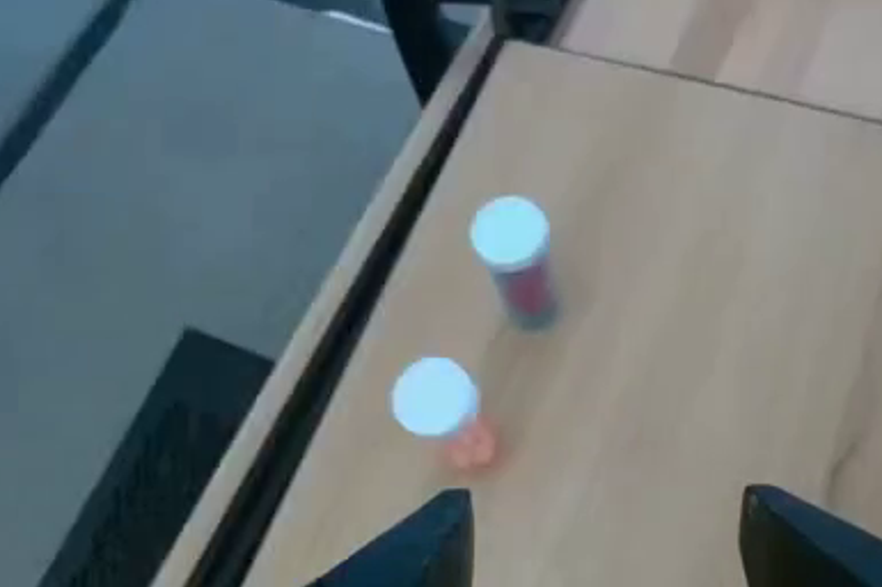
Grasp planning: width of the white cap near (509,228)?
28 millimetres.

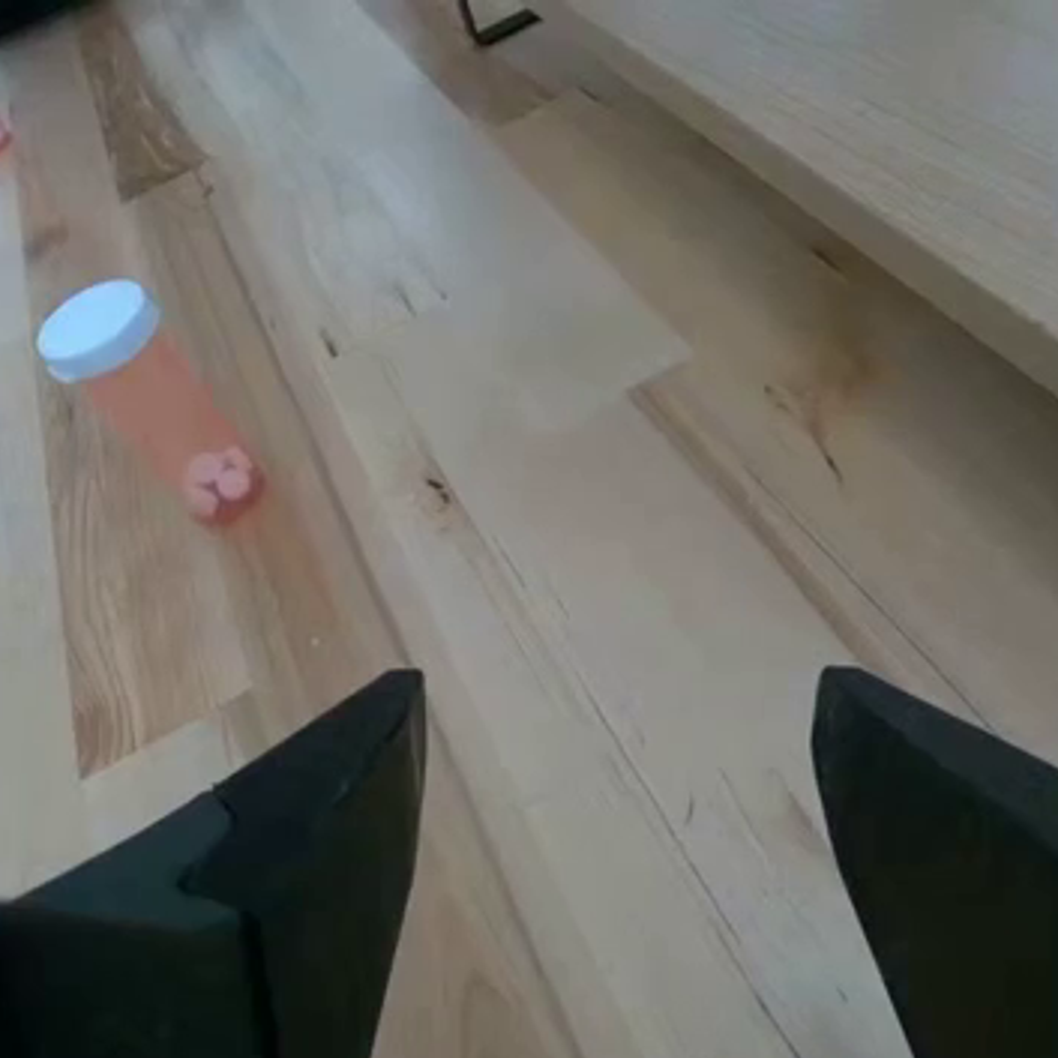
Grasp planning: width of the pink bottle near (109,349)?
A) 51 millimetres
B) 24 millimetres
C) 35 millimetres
B) 24 millimetres

